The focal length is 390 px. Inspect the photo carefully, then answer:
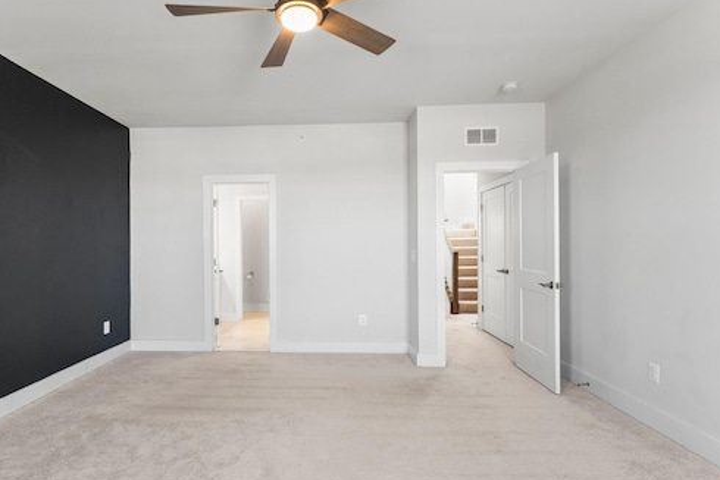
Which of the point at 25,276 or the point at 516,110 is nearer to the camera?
the point at 25,276

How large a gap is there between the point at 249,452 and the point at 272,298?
226 cm

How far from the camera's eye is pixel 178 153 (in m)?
4.36

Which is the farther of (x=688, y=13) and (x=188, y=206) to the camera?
(x=188, y=206)

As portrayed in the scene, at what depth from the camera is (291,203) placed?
4.38 metres

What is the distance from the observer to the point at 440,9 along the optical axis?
8.05ft

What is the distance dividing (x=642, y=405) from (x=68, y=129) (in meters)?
5.07

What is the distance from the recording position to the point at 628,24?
9.06ft

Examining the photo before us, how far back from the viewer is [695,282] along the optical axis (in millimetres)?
2462

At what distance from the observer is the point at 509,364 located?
4.04m

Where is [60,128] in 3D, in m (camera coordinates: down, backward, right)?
(-0.99, -3.21, -2.68)

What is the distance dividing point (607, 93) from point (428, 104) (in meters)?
1.46

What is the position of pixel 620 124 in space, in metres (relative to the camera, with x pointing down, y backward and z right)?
(-0.83, -3.09, 1.86)

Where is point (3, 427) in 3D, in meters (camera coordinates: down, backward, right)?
(1.26, -2.26, -2.39)

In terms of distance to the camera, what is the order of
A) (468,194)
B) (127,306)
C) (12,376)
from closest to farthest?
(12,376) → (127,306) → (468,194)

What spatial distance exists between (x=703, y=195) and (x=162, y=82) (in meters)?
3.86

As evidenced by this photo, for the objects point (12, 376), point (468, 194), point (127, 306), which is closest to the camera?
point (12, 376)

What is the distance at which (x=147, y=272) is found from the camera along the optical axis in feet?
14.0

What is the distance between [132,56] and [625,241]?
12.5 feet

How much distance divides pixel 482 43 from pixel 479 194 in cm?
305

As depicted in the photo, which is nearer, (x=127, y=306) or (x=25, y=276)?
(x=25, y=276)

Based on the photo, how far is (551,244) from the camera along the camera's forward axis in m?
3.35

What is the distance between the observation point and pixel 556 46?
300cm
